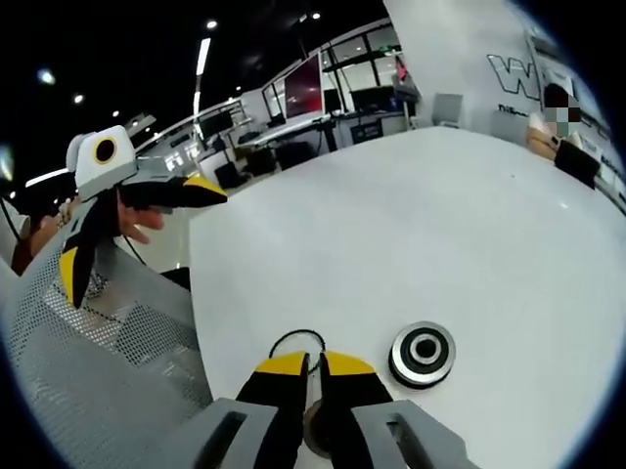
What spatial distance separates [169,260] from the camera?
192.4cm

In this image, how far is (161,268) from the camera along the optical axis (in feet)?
6.022

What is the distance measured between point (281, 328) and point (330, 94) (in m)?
2.717

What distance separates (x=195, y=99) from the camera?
2908 mm

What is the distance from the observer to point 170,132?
10.949 ft

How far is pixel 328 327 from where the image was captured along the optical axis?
0.151 meters

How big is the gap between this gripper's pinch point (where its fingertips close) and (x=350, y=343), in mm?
24

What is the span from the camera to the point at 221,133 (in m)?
2.796

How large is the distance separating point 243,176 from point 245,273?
3.510 meters

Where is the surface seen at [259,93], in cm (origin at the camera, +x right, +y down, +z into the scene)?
(-134.8, -378.1, 383.0)

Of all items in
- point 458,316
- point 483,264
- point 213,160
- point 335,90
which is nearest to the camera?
point 458,316

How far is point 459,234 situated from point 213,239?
0.354 m

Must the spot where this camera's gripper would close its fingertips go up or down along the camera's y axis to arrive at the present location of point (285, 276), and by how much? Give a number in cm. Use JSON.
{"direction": "up", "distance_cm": 3.4}

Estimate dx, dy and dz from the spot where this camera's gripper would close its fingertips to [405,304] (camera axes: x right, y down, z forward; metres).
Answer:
(0.067, -0.018, 0.023)

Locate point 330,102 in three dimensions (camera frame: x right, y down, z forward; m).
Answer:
(0.182, -1.810, 2.072)

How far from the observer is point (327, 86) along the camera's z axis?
9.387 feet

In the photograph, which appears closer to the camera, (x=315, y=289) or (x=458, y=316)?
(x=458, y=316)

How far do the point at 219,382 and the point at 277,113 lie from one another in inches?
206.20

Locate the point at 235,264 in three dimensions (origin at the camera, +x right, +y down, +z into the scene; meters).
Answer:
(-0.100, 0.019, 0.245)

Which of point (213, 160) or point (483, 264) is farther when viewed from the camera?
point (213, 160)

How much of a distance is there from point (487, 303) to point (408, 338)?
0.280ft

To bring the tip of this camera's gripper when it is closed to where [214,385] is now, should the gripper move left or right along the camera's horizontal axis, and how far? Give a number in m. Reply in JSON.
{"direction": "left", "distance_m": 0.084}

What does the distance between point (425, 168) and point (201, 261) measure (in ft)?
1.424

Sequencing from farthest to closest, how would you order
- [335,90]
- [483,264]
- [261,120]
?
[261,120], [335,90], [483,264]

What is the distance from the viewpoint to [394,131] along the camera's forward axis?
6.078 feet

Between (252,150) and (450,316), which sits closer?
(450,316)

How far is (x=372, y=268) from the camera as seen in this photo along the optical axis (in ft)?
0.616
